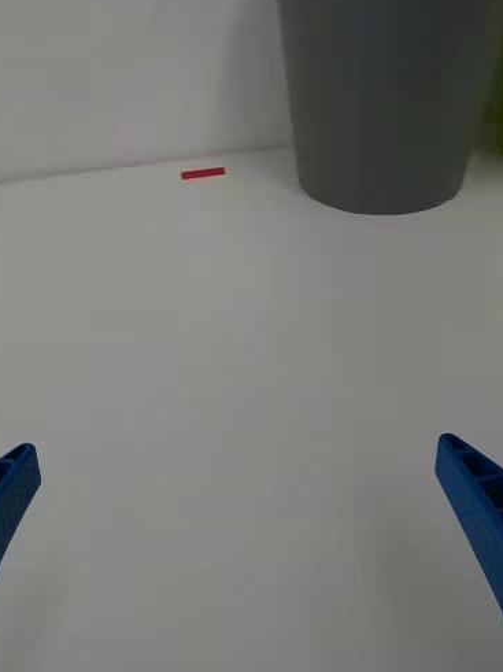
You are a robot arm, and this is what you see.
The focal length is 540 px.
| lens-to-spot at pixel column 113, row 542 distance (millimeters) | 256 |
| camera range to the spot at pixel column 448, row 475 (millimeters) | 156 |
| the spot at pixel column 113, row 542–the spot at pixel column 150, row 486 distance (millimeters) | 32 |
